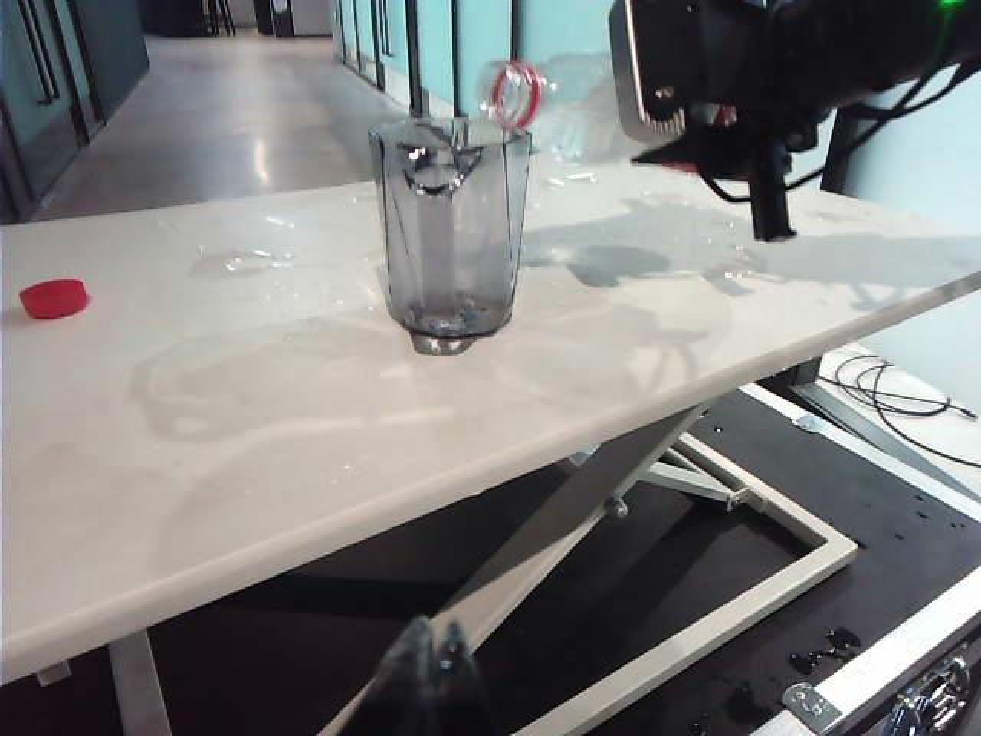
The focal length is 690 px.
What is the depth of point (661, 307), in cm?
41.5
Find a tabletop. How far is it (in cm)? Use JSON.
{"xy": [246, 261], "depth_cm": 47.7}
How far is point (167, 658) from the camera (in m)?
0.55
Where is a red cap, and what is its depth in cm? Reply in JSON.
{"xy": [54, 299], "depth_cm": 39.3}
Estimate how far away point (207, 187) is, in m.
3.42
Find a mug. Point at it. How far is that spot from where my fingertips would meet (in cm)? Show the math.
Where the fingertips would meet: at (435, 648), depth ≈ 9.5 cm
Mug: at (449, 230), depth ≈ 33.4 cm
Forward = object depth - fingertip depth = 33.4 - 9.5 = 23.9 cm
Right of the fingertips ≈ -1.7 cm
Down from the fingertips ≈ -10.5 cm
Straight-line distance = sqrt(forward^2 + right^2 + down^2) = sqrt(23.9^2 + (-1.7)^2 + (-10.5)^2) = 26.2 cm
